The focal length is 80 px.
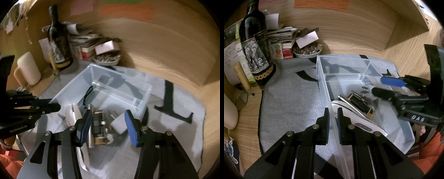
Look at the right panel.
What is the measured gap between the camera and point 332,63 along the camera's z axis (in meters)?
0.21

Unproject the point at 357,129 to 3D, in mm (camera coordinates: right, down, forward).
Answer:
(23, 38, 72)

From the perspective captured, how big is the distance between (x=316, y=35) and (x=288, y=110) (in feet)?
0.77

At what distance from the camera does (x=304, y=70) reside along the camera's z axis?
0.24m

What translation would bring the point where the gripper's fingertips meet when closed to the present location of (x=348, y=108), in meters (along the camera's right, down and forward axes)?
(0.027, 0.001, 0.025)

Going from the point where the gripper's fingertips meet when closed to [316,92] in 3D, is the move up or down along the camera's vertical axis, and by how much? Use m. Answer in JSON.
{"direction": "up", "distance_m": 0.027}

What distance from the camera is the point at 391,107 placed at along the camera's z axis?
22.5cm

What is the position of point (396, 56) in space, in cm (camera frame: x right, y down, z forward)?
(35.8, -18.9, 35.7)

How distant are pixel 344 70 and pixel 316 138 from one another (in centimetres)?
19.9

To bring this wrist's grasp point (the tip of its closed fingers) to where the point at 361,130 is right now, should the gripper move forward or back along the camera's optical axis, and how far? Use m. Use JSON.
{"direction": "back", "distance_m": 0.061}

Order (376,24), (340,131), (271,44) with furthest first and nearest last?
(376,24), (271,44), (340,131)

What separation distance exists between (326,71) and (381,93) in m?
0.15

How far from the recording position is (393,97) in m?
0.11

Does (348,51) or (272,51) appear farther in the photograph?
(348,51)

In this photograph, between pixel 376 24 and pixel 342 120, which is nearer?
pixel 342 120

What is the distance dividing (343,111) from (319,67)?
0.313 ft

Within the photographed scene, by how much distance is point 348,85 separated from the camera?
0.802 feet

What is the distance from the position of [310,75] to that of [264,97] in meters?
0.15

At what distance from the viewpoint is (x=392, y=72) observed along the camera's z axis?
0.37 m

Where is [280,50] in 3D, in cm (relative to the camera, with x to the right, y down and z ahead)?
(-15.7, -11.4, 19.1)

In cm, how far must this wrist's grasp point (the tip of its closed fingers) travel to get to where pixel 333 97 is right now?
7.9

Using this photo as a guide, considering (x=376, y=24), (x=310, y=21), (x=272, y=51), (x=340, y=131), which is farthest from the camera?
(x=376, y=24)

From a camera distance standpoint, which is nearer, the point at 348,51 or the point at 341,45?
the point at 341,45

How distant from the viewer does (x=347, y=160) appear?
122mm

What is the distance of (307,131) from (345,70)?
0.20 meters

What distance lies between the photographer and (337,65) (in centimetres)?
21.5

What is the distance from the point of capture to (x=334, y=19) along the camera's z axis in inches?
9.89
